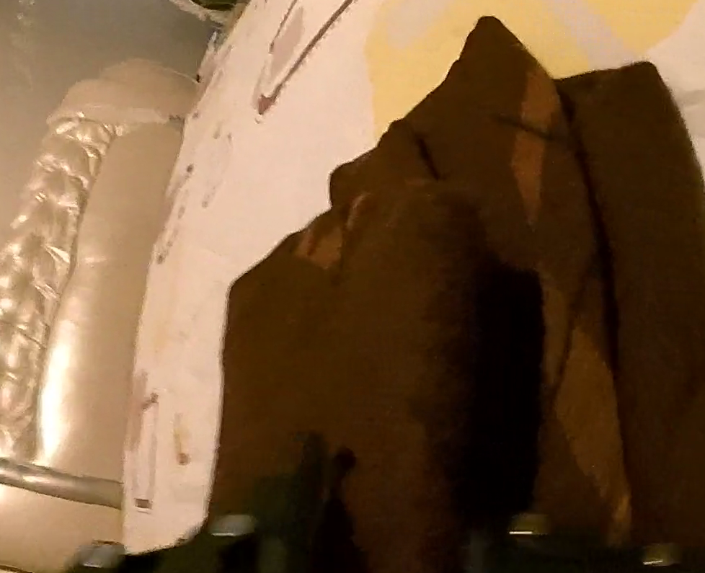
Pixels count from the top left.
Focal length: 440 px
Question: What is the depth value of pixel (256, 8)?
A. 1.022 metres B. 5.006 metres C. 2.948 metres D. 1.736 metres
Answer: A

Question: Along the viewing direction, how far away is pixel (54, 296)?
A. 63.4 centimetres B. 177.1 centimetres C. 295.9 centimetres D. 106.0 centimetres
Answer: D

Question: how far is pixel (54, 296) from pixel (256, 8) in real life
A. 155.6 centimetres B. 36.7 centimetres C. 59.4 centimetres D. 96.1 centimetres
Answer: D

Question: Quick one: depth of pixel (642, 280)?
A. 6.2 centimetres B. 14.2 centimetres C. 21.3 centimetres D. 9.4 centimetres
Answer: D

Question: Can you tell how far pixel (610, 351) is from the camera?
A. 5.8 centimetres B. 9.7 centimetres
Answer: B

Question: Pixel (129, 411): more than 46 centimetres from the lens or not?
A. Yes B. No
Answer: A

